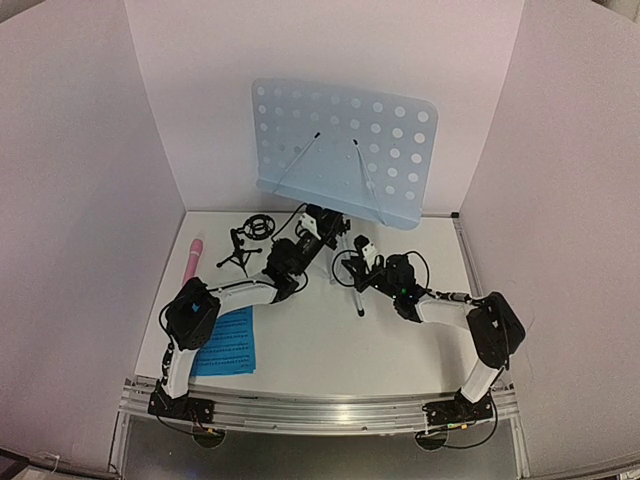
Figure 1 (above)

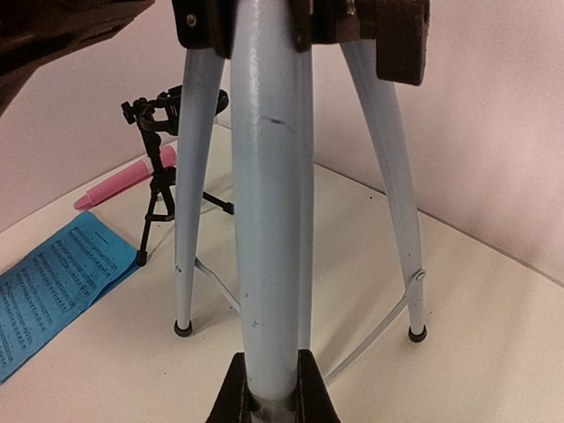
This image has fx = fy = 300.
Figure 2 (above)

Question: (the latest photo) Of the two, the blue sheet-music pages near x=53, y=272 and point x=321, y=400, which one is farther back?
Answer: From the camera's viewpoint, the farther of the blue sheet-music pages near x=53, y=272 and point x=321, y=400 is the blue sheet-music pages near x=53, y=272.

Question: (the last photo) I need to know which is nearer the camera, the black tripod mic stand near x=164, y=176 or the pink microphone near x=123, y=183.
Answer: Between the black tripod mic stand near x=164, y=176 and the pink microphone near x=123, y=183, the one that comes first in depth is the black tripod mic stand.

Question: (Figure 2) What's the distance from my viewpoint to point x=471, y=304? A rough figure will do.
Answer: The camera sees point x=471, y=304 at a depth of 12 inches.

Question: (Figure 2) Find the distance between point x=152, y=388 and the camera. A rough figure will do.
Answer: Seen from the camera, point x=152, y=388 lies at a depth of 10 inches.

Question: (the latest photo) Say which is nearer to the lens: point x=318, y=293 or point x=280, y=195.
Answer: Of point x=318, y=293 and point x=280, y=195, the shallower in depth is point x=280, y=195.

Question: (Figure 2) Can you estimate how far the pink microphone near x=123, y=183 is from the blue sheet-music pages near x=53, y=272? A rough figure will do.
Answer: The straight-line distance between the blue sheet-music pages near x=53, y=272 and the pink microphone near x=123, y=183 is 9 inches.

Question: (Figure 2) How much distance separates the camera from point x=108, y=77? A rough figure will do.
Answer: Relative to the camera, point x=108, y=77 sits at a depth of 21 inches.

